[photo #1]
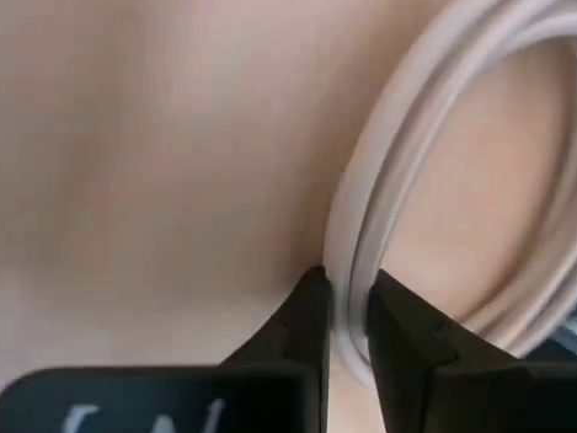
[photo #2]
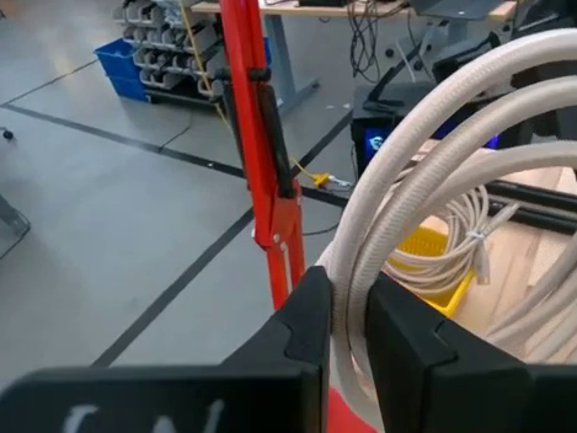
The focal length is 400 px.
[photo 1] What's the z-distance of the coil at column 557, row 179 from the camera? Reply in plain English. The camera is separated from the coil at column 557, row 179 by 12.9 cm.
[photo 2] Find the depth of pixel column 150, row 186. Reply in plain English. Pixel column 150, row 186 is at a depth of 250.3 cm.
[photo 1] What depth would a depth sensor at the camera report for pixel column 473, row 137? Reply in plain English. The camera sees pixel column 473, row 137 at a depth of 10.6 cm.
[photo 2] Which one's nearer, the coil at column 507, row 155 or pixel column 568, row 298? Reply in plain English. Between the coil at column 507, row 155 and pixel column 568, row 298, the one that comes first in depth is the coil at column 507, row 155.
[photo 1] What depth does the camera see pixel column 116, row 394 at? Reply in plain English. The distance between the lens and pixel column 116, row 394 is 3.7 cm.
